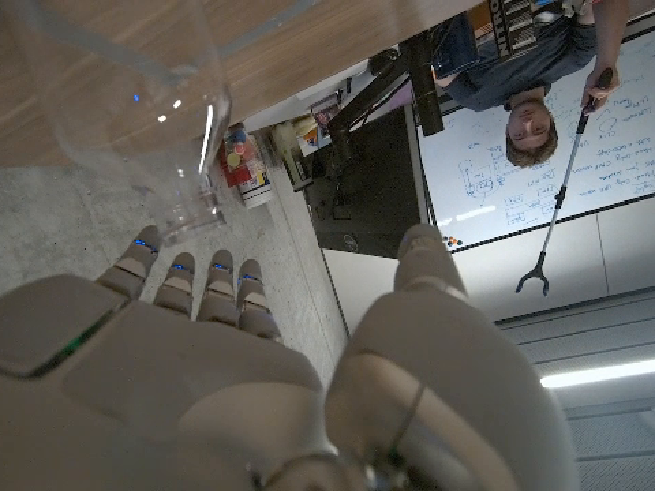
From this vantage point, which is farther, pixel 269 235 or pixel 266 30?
pixel 269 235

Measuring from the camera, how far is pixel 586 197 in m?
2.091

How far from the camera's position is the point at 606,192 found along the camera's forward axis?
2.088m

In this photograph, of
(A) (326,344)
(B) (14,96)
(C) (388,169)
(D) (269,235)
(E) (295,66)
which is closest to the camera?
(B) (14,96)

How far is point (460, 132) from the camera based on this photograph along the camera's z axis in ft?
6.315

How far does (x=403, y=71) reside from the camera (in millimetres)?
576

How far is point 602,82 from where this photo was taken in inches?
51.43

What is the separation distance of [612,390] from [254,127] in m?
2.035

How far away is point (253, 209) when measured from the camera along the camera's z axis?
1.122 metres

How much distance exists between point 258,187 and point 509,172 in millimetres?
1615

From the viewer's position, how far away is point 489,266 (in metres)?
2.216

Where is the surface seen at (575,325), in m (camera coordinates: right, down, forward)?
(1.561, 0.480, 2.219)

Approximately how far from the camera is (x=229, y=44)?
0.275m

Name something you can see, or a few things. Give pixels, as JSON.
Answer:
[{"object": "clear bottle", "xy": [130, 94]}]

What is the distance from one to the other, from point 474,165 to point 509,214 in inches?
14.19

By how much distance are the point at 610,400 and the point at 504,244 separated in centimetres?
87.2

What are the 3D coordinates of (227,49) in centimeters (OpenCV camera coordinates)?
(-9.8, -17.4, 28.2)

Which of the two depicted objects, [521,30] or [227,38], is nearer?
[227,38]
